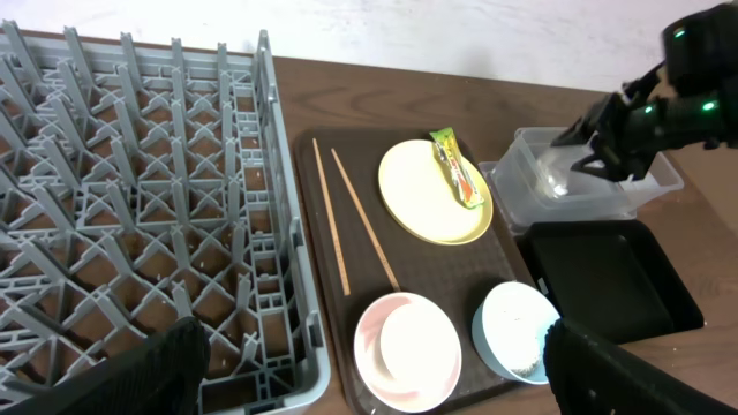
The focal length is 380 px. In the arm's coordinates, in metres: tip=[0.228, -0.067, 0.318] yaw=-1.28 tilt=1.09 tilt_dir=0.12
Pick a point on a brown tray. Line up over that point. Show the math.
Brown tray: at (452, 274)
Going straight down, the gripper lands: below the image
Error right in the image ~ 0.224 m
Error up in the image ~ 0.191 m
Image right, in the arm's axes = (cos(yaw), sin(yaw)) = (cos(-1.28), sin(-1.28)) = (0.287, -0.958)
Image up, in the arm's axes = (-sin(yaw), cos(yaw)) = (0.958, 0.287)
Move = error right * image right + error up * image up = 0.224 * (0.287, -0.958) + 0.191 * (0.958, 0.287) = (0.247, -0.160) m
Goal = tip + move = (0.228, -0.067) + (0.247, -0.160) = (0.475, -0.227) m
Length of the move = sqrt(0.247**2 + (-0.160)**2) = 0.294 m
Lined up already (within 0.02 m)? 0.294 >= 0.02, so no
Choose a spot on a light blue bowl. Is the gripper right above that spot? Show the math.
Light blue bowl: at (513, 294)
Going straight down, the gripper lands: below the image
Error right in the image ~ 0.295 m
Error up in the image ~ 0.161 m
Image right, in the arm's axes = (cos(yaw), sin(yaw)) = (cos(-1.28), sin(-1.28)) = (0.287, -0.958)
Image up, in the arm's axes = (-sin(yaw), cos(yaw)) = (0.958, 0.287)
Move = error right * image right + error up * image up = 0.295 * (0.287, -0.958) + 0.161 * (0.958, 0.287) = (0.239, -0.236) m
Goal = tip + move = (0.228, -0.067) + (0.239, -0.236) = (0.467, -0.303) m
Length of the move = sqrt(0.239**2 + (-0.236)**2) = 0.336 m
Lined up (within 0.02 m)? 0.336 >= 0.02, so no
